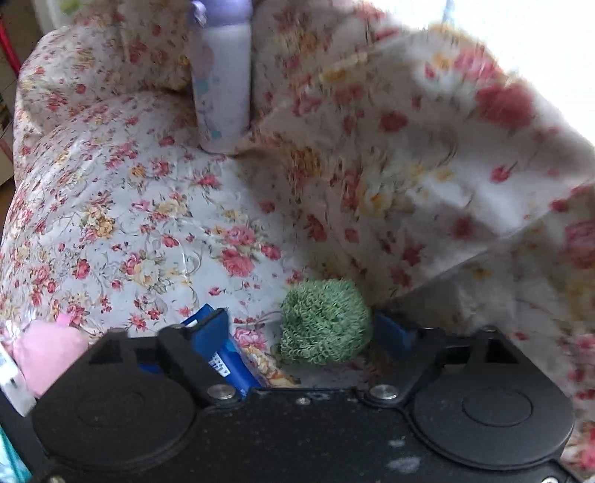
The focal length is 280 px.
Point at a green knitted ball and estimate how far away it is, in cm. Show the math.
Position in the image: (323, 323)
Opposite edges: (325, 280), (325, 363)
Span in the image = 363 − 280 = 83 px
Real span ≈ 5.2 cm
Distance from the camera = focal length × real span / span in the image = 280 × 5.2 / 83 = 17.5 cm
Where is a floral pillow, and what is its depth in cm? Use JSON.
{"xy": [427, 148], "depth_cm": 12.8}
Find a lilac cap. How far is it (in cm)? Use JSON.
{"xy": [227, 12], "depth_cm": 17.7}
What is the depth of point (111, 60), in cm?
37.6
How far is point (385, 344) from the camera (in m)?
0.112
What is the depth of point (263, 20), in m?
0.214
